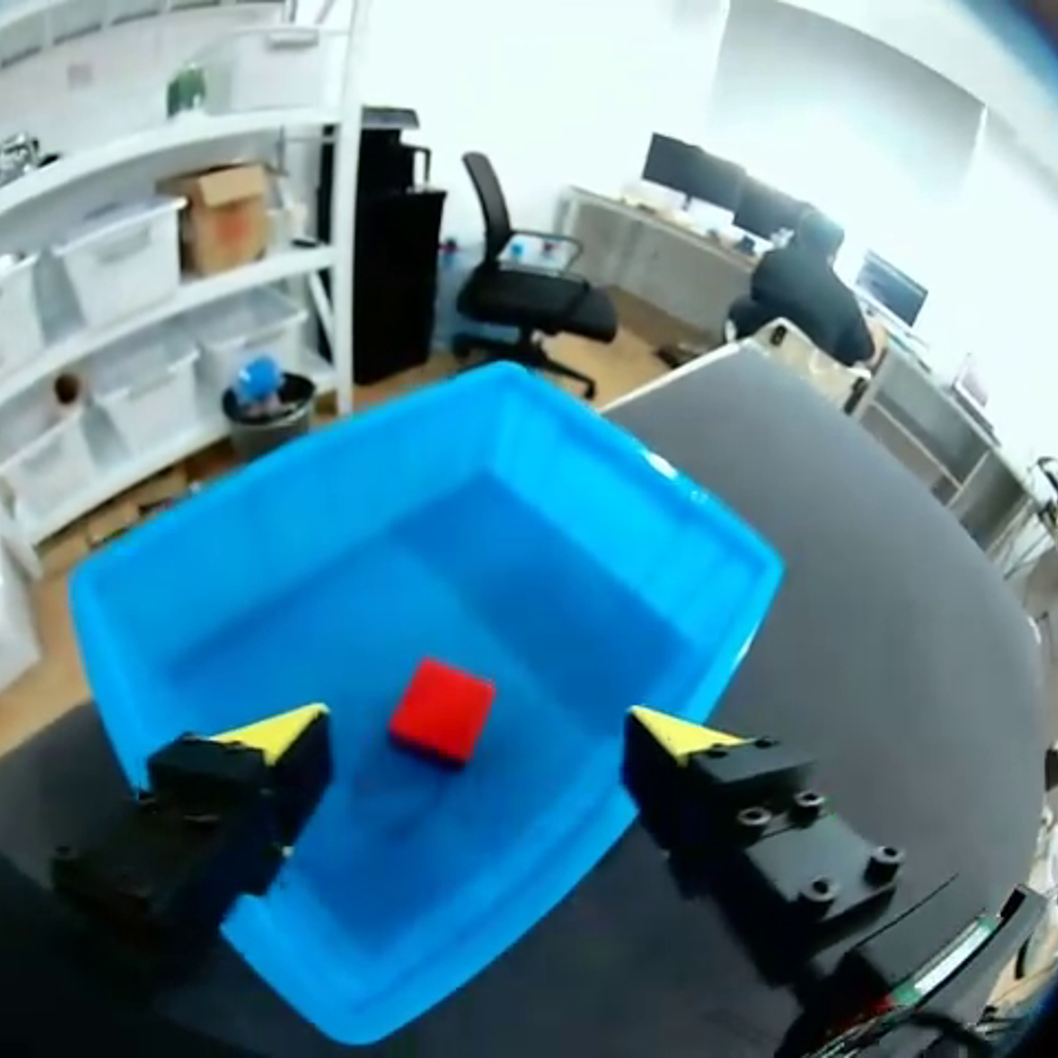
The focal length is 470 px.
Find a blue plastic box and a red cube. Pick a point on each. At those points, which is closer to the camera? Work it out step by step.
Blue plastic box: at (479, 527), depth ≈ 24.5 cm
Red cube: at (444, 710), depth ≈ 15.2 cm
Comparison: 15.2 < 24.5
Answer: red cube
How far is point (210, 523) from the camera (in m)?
0.150
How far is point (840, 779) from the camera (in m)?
0.174
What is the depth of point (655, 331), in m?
2.419
